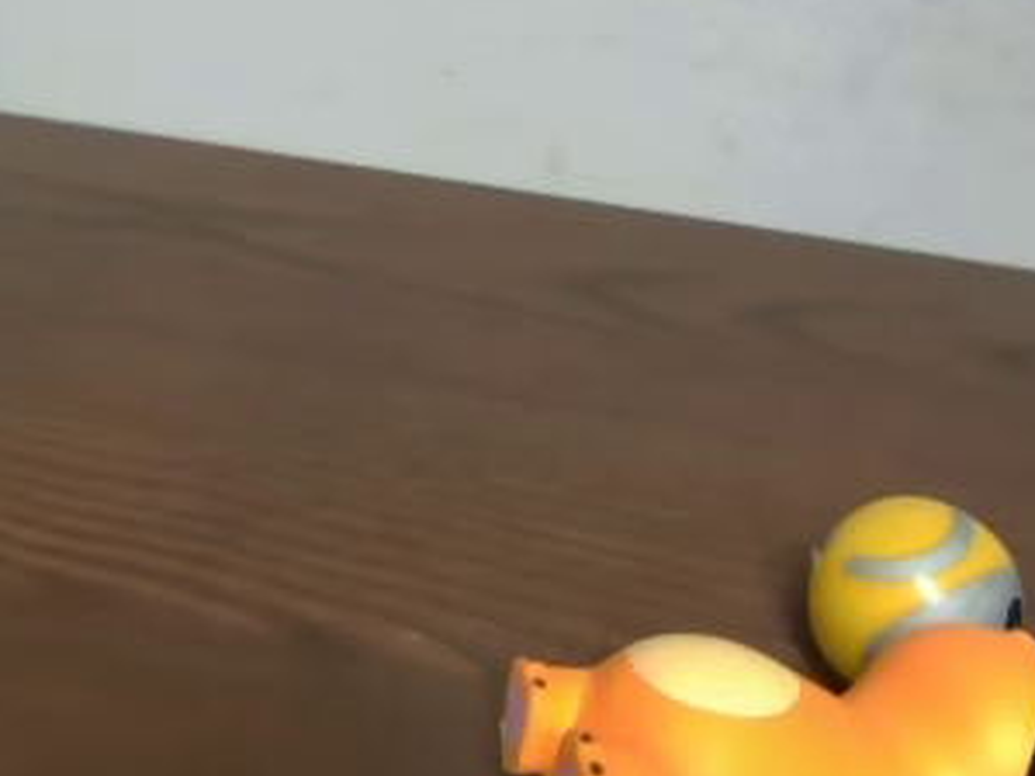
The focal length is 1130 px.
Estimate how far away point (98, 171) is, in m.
0.594
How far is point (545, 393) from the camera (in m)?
0.452
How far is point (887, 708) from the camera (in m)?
0.253
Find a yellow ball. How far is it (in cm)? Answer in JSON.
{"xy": [919, 573], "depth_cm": 29.9}
